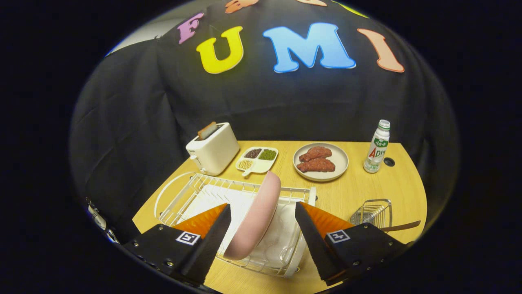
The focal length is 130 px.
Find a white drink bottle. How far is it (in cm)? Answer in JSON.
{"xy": [377, 147], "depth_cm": 28.7}
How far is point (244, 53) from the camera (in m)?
0.459
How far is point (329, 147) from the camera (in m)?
0.497
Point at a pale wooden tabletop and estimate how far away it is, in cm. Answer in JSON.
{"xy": [358, 192], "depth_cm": 30.0}
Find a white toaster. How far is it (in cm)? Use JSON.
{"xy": [214, 151], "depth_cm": 49.8}
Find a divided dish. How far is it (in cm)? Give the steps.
Position in the image: (257, 160)
Edge pixels: (235, 164), (277, 156)
Size in pixels = sqrt((277 - 235)**2 + (164 - 156)**2) = 43 px
Physical size ~ 18.0 cm
Depth = focal length * physical size / size in pixels = 130 * 18.0 / 43 = 54.4 cm
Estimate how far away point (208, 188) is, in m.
0.448
